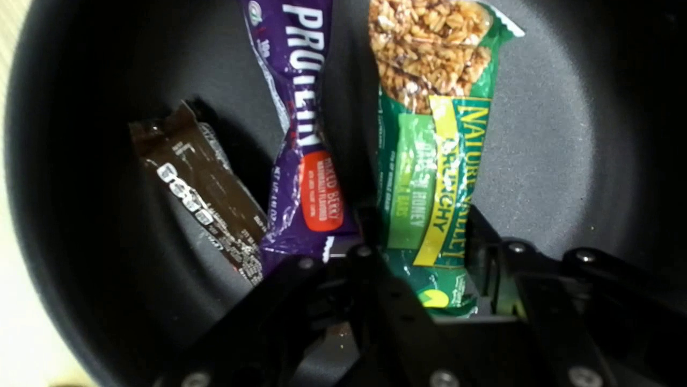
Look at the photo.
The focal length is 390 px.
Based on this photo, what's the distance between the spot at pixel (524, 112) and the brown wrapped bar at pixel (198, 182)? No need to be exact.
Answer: The vector from the spot at pixel (524, 112) to the brown wrapped bar at pixel (198, 182) has a length of 0.16m.
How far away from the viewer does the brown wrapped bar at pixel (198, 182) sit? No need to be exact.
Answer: The image puts the brown wrapped bar at pixel (198, 182) at a depth of 0.18m.
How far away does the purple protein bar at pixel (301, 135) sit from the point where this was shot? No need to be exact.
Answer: The depth of the purple protein bar at pixel (301, 135) is 0.16m.
